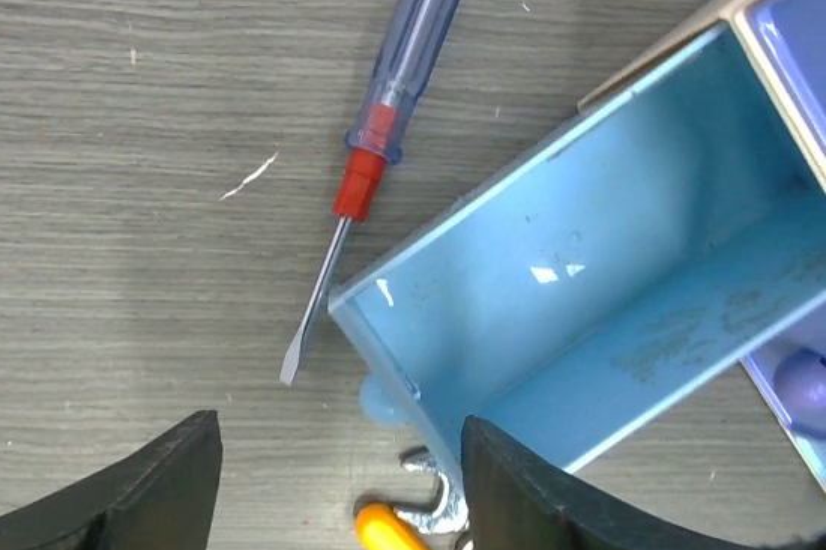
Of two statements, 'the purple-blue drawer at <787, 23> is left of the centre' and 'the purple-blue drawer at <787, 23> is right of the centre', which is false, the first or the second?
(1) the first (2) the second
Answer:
1
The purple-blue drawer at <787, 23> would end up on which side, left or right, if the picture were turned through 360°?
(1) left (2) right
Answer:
2
